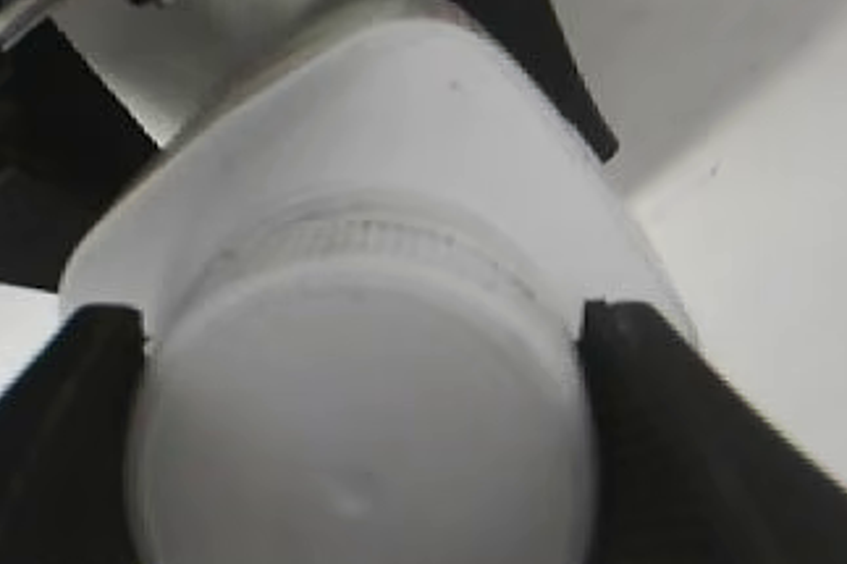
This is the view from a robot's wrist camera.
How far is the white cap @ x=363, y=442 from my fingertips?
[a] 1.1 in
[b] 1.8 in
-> [a]
